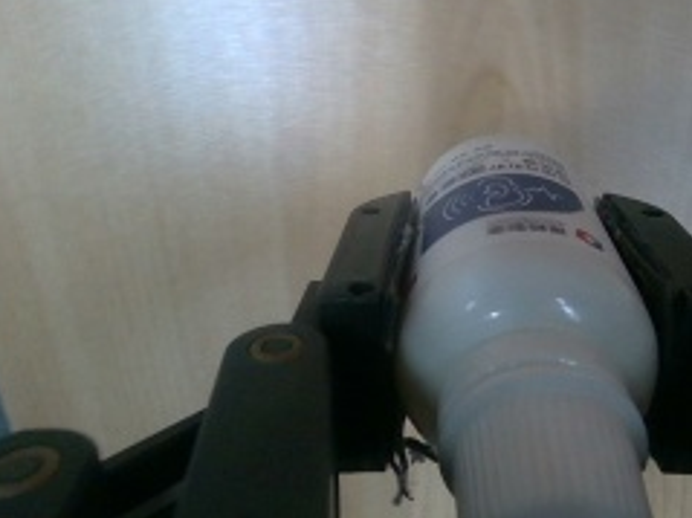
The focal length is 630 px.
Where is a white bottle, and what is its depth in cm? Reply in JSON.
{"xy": [525, 357], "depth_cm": 6.5}
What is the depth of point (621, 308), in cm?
7.3
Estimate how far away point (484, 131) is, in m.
0.137
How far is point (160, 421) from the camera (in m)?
0.170
